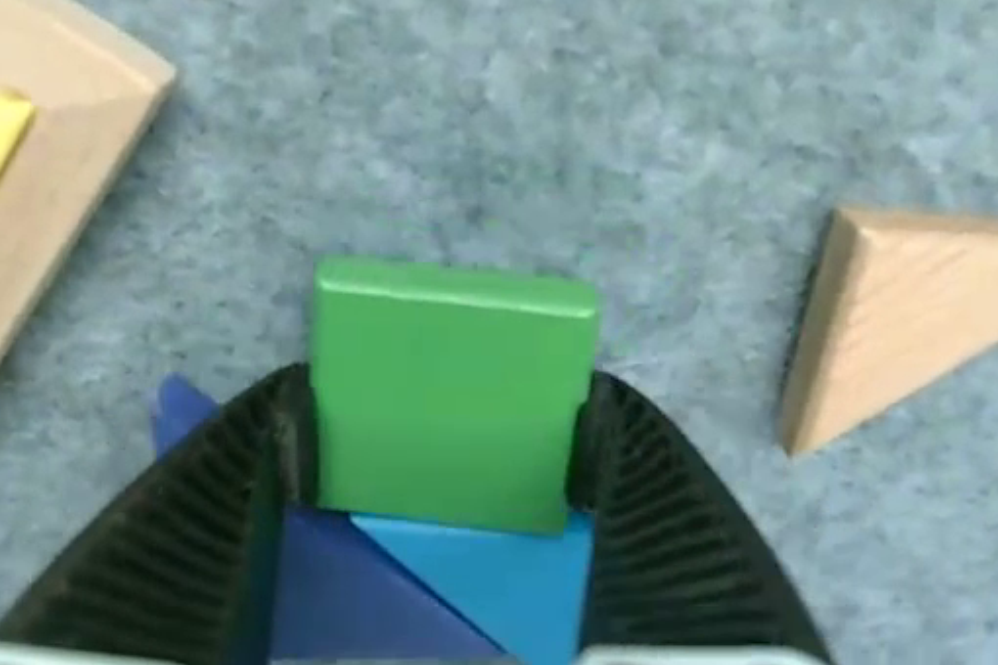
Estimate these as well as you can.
**From this photo, how wide is the green square? Round it.**
3 cm

**Based on this photo, what's the distance between the green square at (449, 372) and the plain wooden triangle at (918, 290)? Round it.**
6 cm

